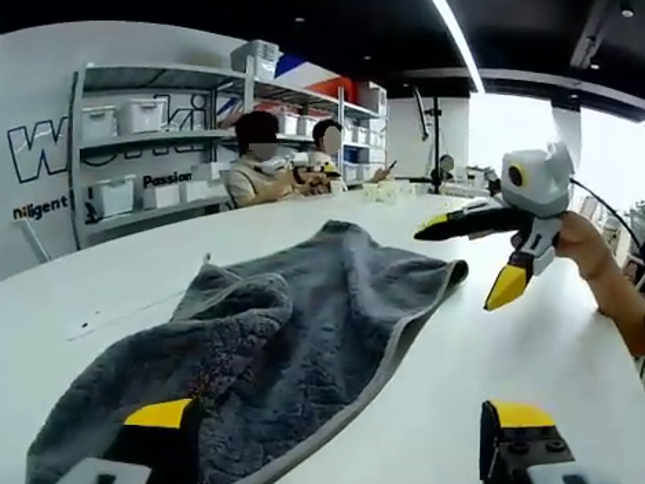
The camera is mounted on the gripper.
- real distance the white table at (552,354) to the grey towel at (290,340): 0.260 meters.
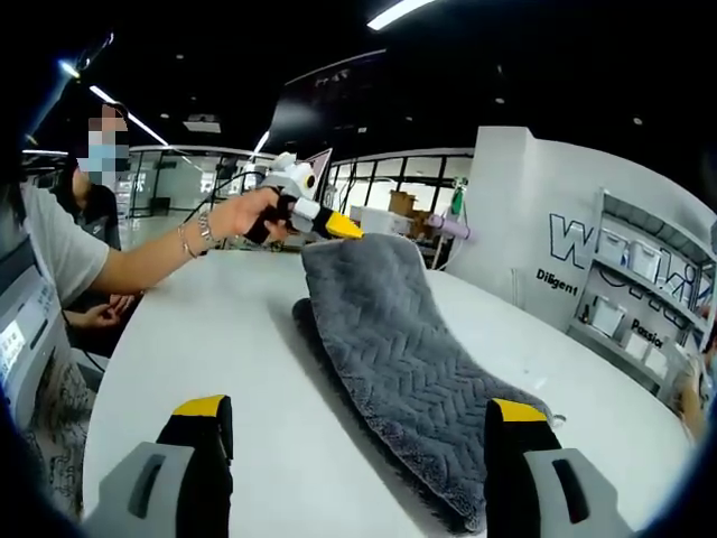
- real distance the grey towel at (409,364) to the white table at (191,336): 0.266 meters.
